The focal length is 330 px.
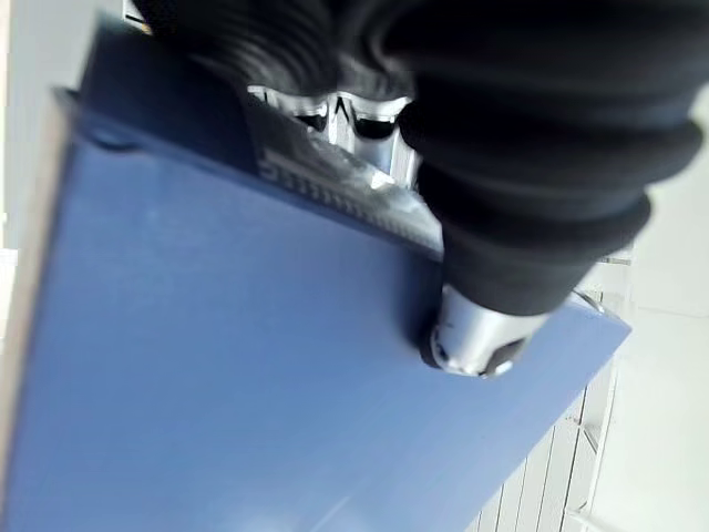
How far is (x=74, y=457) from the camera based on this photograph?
0.063 metres

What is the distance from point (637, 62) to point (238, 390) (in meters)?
0.089

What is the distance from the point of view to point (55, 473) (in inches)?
2.45

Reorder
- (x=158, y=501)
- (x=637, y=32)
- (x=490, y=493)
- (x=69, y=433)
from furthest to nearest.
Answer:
(x=490, y=493)
(x=158, y=501)
(x=69, y=433)
(x=637, y=32)

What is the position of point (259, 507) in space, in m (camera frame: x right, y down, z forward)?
(-0.035, 0.080, 0.114)

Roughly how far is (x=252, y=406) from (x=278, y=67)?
0.254 feet

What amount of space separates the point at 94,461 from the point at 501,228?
0.090m

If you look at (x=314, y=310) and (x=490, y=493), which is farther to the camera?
(x=490, y=493)

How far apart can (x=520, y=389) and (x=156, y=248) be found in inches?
6.30

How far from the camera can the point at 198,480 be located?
0.298 feet

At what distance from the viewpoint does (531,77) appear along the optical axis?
0.123 feet

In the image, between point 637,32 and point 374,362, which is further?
point 374,362

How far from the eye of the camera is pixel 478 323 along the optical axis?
3.18 inches

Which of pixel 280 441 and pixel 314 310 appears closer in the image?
pixel 314 310

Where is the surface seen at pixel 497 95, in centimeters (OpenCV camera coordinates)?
(1.7, -2.2, 4.2)

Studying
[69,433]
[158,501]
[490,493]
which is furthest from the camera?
[490,493]

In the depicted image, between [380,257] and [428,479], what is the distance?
5.47 inches

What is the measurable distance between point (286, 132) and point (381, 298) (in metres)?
0.047

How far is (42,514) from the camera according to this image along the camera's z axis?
0.064 m

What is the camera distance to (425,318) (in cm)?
10.4

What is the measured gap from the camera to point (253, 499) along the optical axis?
0.361 feet

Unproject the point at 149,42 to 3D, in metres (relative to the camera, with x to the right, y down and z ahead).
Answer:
(-0.042, -0.045, 0.065)

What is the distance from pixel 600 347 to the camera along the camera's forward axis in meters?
0.180
